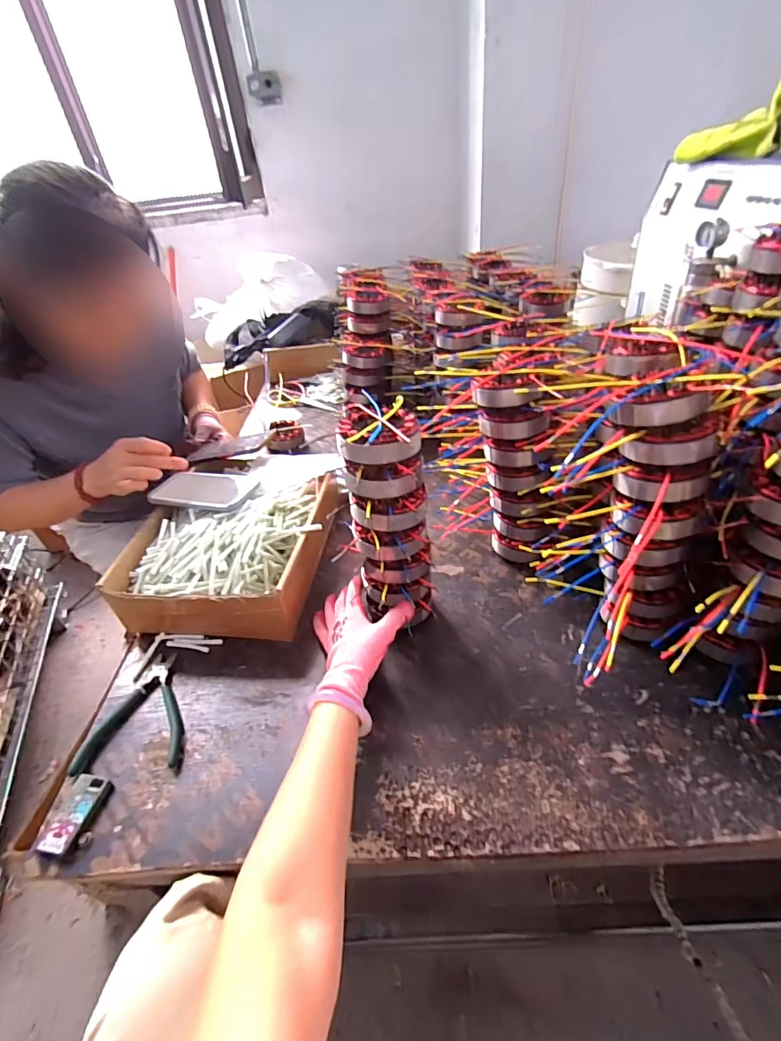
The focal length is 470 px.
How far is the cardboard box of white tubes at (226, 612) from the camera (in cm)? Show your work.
Edge pixels: (97, 586), (329, 537)
Physical size across the view: about 34.5 cm
Apparent size = sqrt((329 - 97)^2 + (586 - 537)^2) = 237 px
Distance from the camera = focal length * physical size / apparent size = 470 * 34.5 / 237 = 68.4 cm
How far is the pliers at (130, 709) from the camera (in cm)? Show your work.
Edge pixels: (71, 762), (183, 762)
Physical size across the view: about 12.9 cm
Apparent size = 183 - 71 = 112 px
Distance from the camera = focal length * physical size / apparent size = 470 * 12.9 / 112 = 54.1 cm
